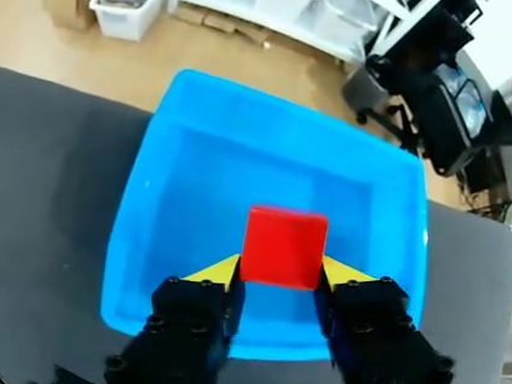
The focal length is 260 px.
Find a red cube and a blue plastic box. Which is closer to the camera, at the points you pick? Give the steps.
Red cube: pixel (284, 240), depth ~ 10.2 cm
Blue plastic box: pixel (226, 147), depth ~ 22.3 cm
Comparison: 10.2 < 22.3
Closer to the camera: red cube
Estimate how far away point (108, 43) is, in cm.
96.4
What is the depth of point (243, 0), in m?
1.098
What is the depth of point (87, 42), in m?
0.916
